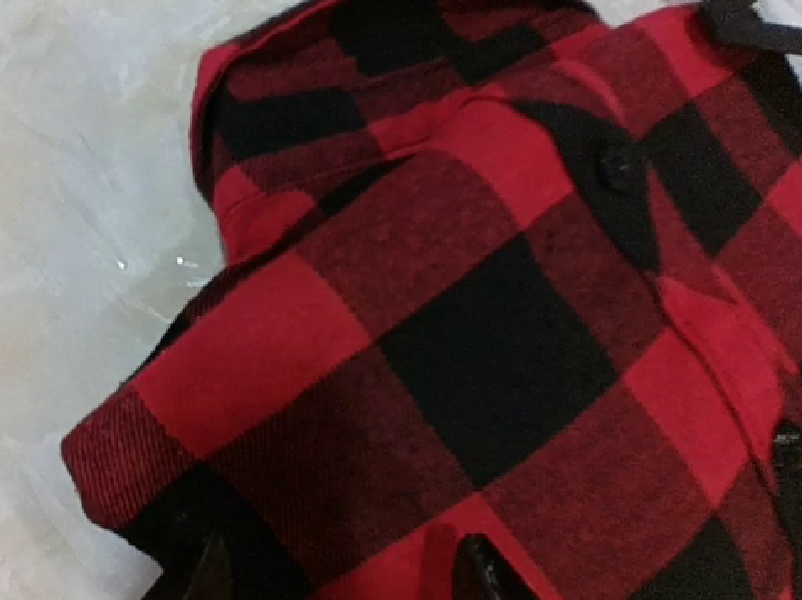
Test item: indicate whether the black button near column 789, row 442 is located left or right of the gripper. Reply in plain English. To grasp the black button near column 789, row 442, the jaws have to slide right.
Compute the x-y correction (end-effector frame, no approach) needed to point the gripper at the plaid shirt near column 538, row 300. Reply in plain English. To point right at the plaid shirt, I need to shift 4.0 centimetres to the right and 3.4 centimetres up.
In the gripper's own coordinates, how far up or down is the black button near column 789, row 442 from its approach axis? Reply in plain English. In the eye-in-hand camera, the up/down gap between the gripper's aim and the black button near column 789, row 442 is 0.4 centimetres up.
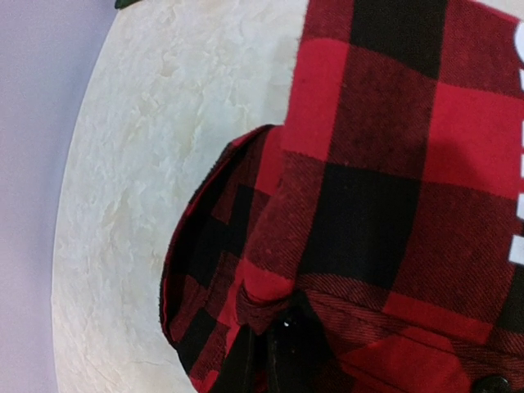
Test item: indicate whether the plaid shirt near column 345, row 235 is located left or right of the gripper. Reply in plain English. To grasp the plaid shirt, the jaws have to slide right.
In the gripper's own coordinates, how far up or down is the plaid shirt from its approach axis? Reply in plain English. In the eye-in-hand camera, the up/down gap between the gripper's aim and the plaid shirt is 3.7 centimetres up.
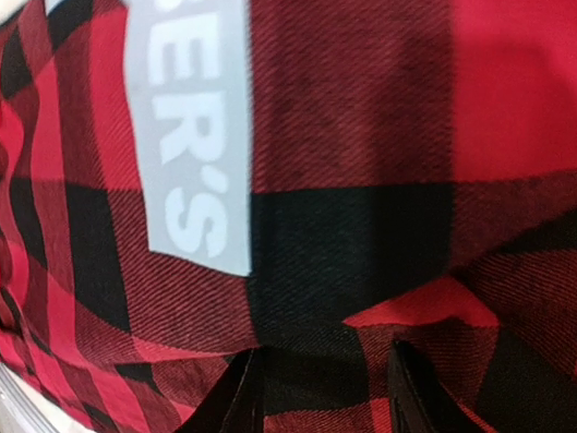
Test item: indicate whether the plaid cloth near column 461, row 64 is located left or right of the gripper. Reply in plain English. To grasp the plaid cloth, the jaws have to slide right.
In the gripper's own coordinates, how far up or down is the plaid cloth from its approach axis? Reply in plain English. In the eye-in-hand camera, the up/down gap between the gripper's aim and the plaid cloth is 7.8 centimetres up.
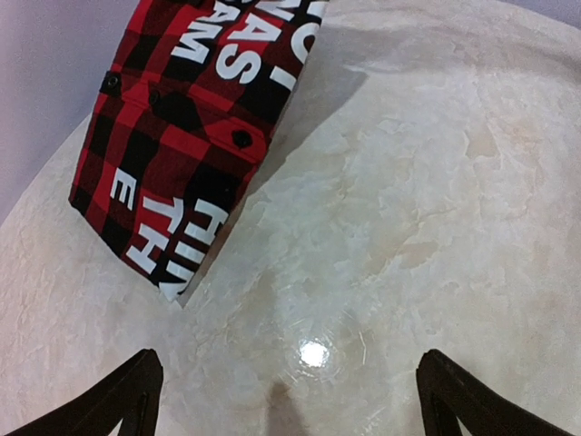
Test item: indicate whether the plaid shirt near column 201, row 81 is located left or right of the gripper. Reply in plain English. To grasp the plaid shirt, the jaws have to slide left.
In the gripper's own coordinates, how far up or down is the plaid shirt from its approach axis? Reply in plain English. In the eye-in-hand camera, the up/down gap between the gripper's aim and the plaid shirt is 8.8 centimetres up.
